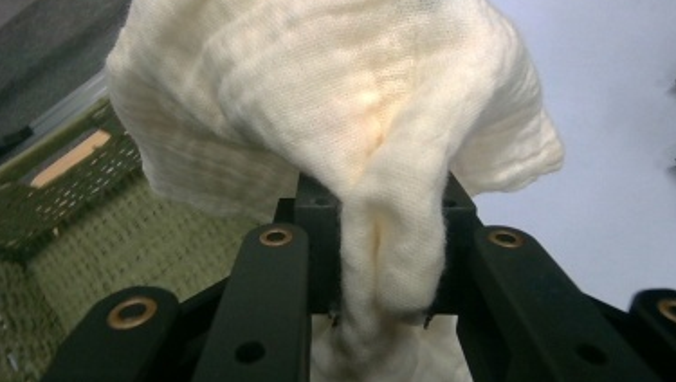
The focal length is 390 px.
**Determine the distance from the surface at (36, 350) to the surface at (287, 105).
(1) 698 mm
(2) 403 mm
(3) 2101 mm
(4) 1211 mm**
(2) 403 mm

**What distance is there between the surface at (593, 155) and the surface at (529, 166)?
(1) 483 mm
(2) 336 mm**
(2) 336 mm

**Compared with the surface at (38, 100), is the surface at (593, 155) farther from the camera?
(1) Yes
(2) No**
(2) No

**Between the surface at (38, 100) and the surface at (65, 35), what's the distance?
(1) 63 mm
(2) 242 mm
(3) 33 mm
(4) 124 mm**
(2) 242 mm

